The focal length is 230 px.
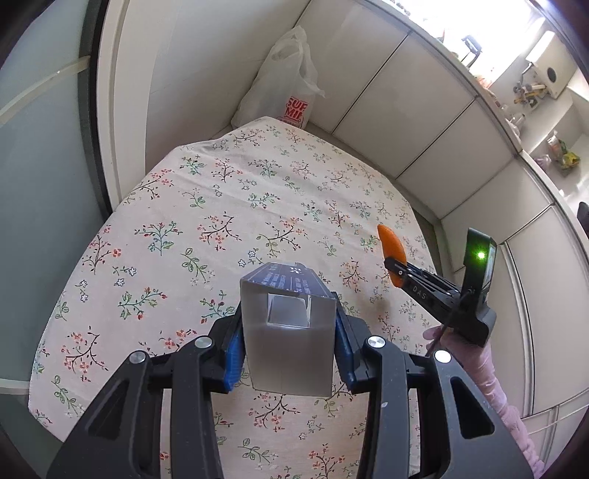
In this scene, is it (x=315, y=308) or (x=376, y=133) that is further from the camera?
(x=376, y=133)

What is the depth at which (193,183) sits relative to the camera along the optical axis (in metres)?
0.288

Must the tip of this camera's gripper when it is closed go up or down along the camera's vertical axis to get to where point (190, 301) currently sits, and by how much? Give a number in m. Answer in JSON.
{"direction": "down", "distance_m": 0.025}

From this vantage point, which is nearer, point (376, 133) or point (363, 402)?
point (363, 402)

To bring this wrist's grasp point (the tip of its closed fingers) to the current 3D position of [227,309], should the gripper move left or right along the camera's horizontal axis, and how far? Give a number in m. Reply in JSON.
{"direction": "left", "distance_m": 0.067}

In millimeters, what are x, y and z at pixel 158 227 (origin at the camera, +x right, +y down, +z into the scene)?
(-156, -20, 236)

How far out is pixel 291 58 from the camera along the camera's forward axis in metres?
0.584

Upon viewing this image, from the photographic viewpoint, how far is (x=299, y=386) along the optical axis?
8.2cm

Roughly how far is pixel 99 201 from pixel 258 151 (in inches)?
10.99

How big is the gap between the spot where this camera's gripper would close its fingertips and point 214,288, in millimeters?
133

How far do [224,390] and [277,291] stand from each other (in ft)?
0.140

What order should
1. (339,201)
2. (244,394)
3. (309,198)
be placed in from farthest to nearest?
(339,201) > (309,198) > (244,394)

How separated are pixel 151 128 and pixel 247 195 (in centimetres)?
28.9

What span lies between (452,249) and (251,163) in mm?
1109

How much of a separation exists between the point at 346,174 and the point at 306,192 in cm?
14.6

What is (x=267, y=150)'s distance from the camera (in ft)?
1.304

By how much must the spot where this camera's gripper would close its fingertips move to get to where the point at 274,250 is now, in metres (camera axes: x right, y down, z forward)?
(-0.020, -0.027, 0.164)

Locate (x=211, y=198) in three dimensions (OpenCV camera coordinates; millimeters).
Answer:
(-106, -62, 291)

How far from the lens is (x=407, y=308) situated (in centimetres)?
35.7

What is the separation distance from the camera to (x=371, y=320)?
0.308m

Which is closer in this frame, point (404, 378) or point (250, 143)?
point (404, 378)

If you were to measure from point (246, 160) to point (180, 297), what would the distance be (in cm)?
25.3

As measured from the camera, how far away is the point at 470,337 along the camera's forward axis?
0.526 feet

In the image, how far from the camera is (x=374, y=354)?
7.0 cm

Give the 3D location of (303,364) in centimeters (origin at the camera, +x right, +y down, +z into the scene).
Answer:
(0.6, 4.8, 8.2)

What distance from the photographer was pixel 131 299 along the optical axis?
0.606 feet

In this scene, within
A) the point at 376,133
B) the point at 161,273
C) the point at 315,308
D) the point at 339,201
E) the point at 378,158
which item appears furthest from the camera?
the point at 378,158
